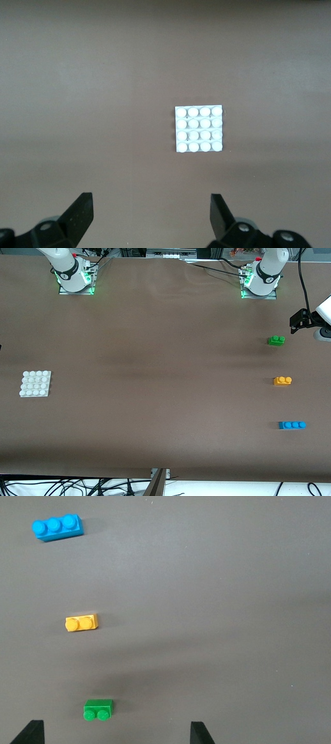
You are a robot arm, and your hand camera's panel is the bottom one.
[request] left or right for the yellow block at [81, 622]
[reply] left
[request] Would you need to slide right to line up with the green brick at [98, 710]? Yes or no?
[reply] no
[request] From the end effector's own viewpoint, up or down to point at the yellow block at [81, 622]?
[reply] up
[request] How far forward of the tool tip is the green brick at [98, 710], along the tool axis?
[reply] 15.7 inches
